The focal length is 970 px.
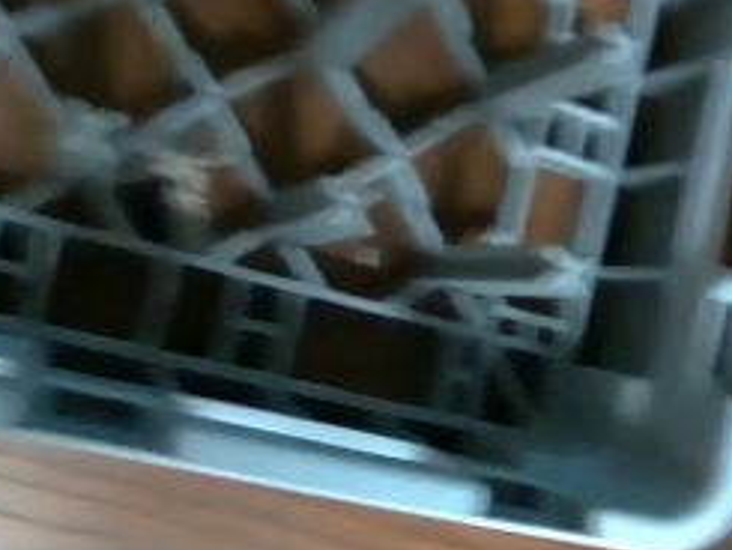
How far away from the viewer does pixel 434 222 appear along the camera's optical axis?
29.5 cm

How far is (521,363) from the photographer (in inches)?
11.90

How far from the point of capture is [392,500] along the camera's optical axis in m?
0.20

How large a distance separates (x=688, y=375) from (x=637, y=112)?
0.10 metres

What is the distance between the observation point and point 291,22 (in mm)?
291

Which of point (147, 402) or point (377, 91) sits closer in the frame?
point (147, 402)

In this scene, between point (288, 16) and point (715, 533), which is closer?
point (715, 533)

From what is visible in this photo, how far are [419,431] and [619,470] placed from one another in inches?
2.44

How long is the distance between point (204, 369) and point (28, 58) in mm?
95

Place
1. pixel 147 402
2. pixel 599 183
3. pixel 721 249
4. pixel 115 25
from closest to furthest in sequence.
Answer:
pixel 147 402
pixel 721 249
pixel 115 25
pixel 599 183

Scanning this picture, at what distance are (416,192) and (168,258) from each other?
7.4 centimetres

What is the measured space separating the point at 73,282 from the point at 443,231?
0.11m

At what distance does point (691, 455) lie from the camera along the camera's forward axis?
0.24 m

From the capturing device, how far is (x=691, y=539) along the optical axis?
220mm

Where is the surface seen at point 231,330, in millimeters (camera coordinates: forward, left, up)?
(277, 37, -16)

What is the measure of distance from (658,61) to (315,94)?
0.373ft

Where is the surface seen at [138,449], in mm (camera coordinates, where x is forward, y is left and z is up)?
(187, 43, -33)

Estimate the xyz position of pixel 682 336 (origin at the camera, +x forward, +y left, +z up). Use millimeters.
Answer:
(259, -87, -17)

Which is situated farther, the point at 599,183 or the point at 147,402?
the point at 599,183

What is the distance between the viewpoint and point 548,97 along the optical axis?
26.0 centimetres

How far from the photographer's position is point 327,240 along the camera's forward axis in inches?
10.42

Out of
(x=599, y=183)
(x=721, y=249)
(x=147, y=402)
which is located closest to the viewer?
(x=147, y=402)

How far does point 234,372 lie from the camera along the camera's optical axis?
0.904 ft
